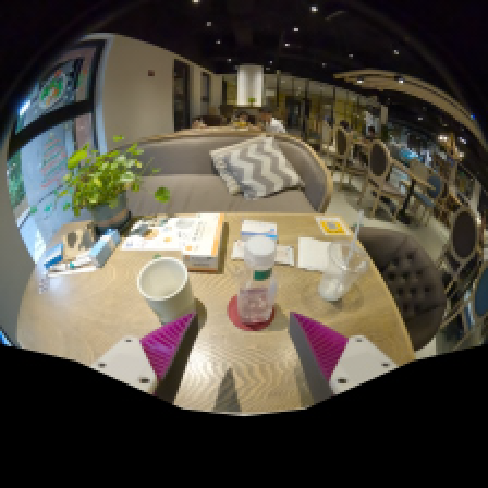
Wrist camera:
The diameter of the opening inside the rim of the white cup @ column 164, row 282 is 3.1 inches.
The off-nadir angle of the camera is 48 deg.
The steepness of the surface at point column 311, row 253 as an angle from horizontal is 1 deg.
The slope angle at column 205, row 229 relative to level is 2 deg.
